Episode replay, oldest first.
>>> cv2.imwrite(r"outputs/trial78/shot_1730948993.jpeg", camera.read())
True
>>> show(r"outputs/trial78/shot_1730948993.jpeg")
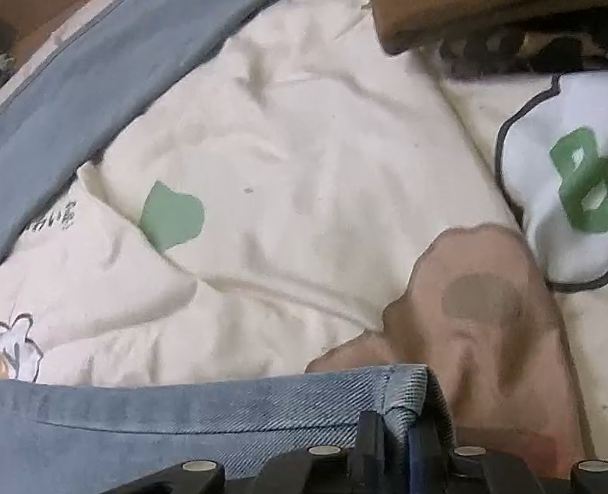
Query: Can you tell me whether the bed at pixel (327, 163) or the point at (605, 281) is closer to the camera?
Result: I'd say the point at (605, 281).
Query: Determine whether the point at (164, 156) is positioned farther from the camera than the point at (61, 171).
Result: No.
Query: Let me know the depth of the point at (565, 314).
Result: About 217 mm from the camera.
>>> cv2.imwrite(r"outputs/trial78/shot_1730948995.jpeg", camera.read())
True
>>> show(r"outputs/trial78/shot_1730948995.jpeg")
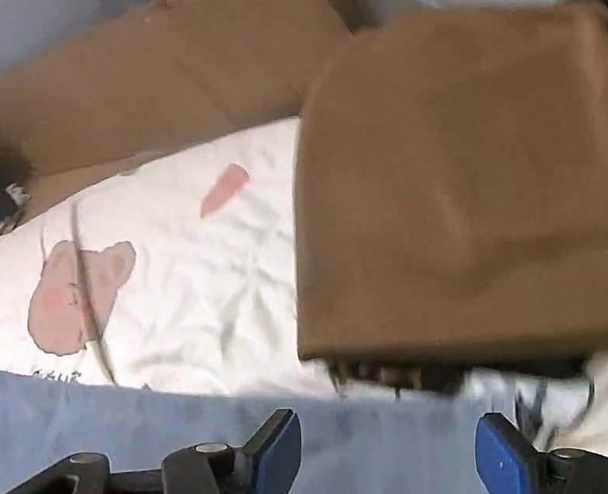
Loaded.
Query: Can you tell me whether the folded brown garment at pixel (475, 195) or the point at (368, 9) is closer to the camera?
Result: I'd say the folded brown garment at pixel (475, 195).
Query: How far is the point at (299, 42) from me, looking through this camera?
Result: The camera is 600 mm from the point at (299, 42).
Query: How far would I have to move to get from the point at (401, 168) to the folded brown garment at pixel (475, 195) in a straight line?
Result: Roughly 60 mm.
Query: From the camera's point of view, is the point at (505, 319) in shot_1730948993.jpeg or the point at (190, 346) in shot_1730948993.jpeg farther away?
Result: The point at (190, 346) in shot_1730948993.jpeg is the farther one.
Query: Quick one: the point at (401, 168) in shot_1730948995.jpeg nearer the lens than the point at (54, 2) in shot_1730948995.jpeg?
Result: Yes.
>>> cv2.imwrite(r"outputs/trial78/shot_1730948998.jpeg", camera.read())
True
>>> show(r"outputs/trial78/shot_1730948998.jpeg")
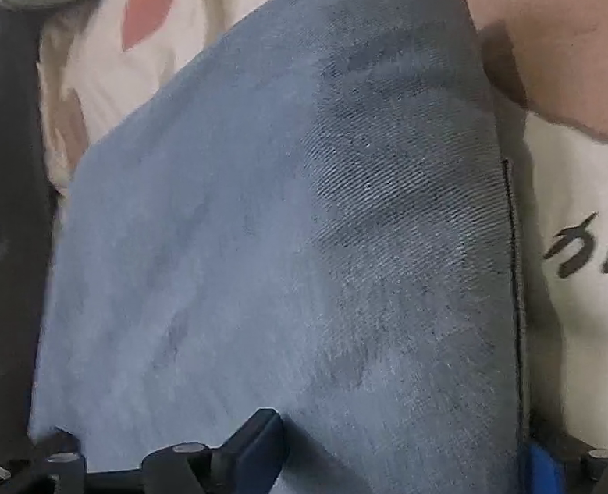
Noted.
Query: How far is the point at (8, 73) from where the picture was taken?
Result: Depth: 520 mm.
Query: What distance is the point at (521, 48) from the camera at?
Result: Roughly 162 mm.
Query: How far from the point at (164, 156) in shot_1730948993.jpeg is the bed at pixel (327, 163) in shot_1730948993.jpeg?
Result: Somewhere around 151 mm.
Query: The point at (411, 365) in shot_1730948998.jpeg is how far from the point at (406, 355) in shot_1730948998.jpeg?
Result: Looks like 2 mm.
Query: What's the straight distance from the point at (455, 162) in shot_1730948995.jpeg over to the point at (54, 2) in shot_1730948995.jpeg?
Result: I'd say 661 mm.
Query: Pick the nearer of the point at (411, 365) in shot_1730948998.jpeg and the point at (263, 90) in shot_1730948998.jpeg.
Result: The point at (411, 365) in shot_1730948998.jpeg, it seems.
